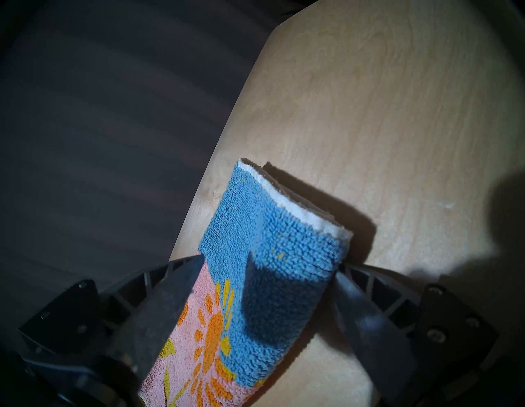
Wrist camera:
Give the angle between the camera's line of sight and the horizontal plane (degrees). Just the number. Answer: 33
